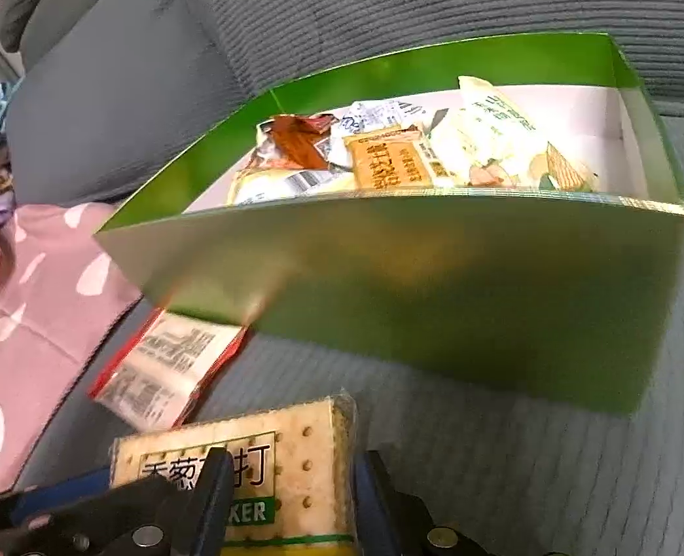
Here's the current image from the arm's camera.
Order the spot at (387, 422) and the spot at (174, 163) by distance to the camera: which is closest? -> Should be the spot at (387, 422).
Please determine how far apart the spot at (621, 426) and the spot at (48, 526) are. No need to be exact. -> My estimate is 16 cm.
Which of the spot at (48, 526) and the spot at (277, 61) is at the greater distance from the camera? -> I'd go with the spot at (277, 61).
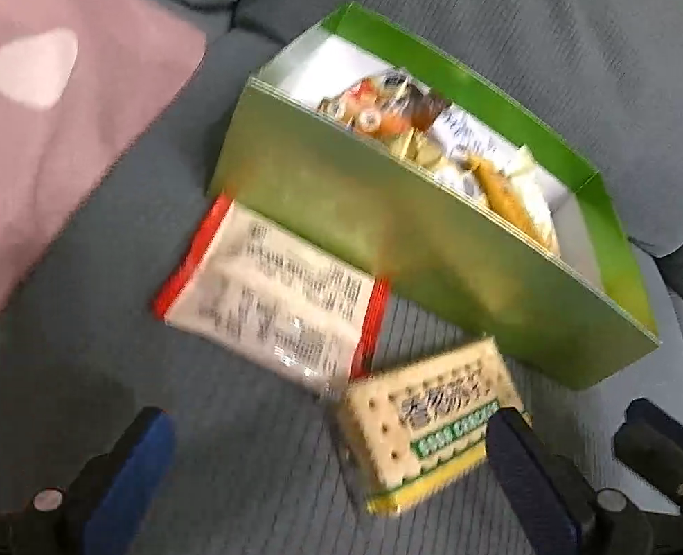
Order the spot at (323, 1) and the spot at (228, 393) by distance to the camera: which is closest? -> Should be the spot at (228, 393).
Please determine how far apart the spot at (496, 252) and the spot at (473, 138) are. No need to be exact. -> My estimate is 13 cm.
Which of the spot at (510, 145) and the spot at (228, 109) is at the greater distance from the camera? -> I'd go with the spot at (510, 145).
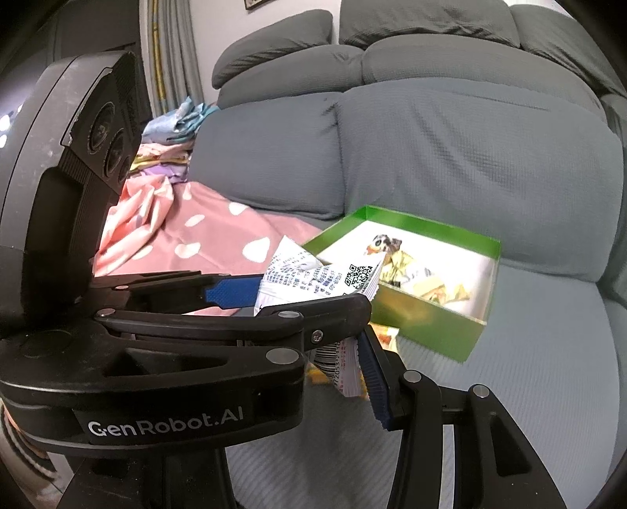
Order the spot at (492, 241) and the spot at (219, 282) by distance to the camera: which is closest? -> Should be the spot at (219, 282).
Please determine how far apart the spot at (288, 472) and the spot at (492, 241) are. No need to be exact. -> My estimate is 41 cm.
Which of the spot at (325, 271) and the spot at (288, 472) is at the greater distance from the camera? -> I'd go with the spot at (288, 472).
